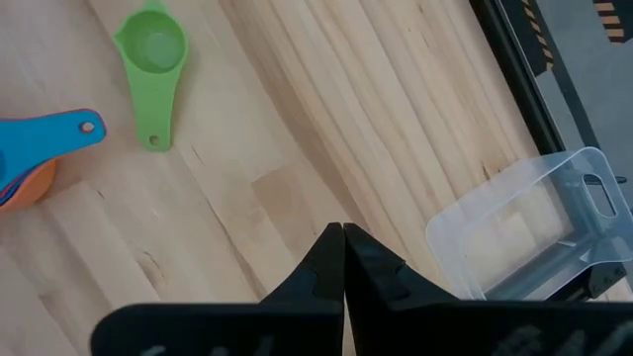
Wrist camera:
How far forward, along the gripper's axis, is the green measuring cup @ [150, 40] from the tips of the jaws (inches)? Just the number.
9.4
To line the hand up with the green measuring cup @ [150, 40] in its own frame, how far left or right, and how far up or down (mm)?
168 left; 73 up
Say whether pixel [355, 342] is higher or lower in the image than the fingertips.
lower
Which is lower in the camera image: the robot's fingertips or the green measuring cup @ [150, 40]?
the robot's fingertips
